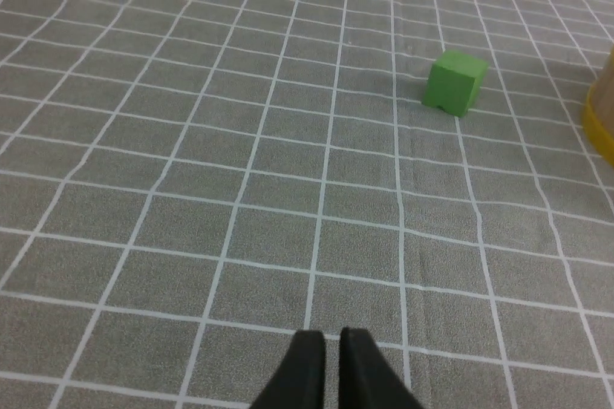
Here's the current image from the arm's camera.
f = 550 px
### Width of the small matte green cube at [458, 70] please. Roughly is fine.
about 4 cm

